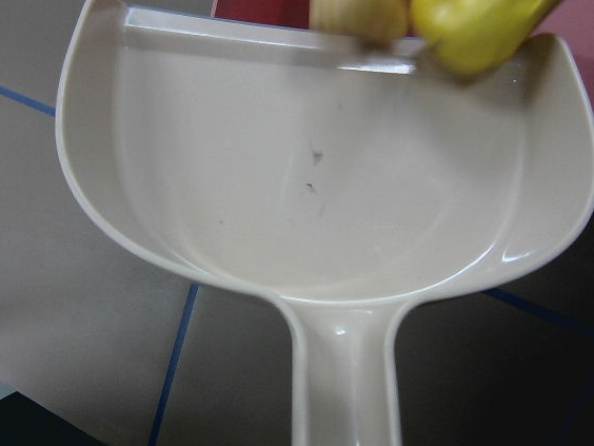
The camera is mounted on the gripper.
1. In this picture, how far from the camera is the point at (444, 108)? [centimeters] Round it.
25 cm
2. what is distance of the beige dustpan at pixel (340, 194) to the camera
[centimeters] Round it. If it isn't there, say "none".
24 cm
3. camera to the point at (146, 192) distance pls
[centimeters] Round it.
23 cm
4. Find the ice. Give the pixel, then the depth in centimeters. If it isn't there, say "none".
none
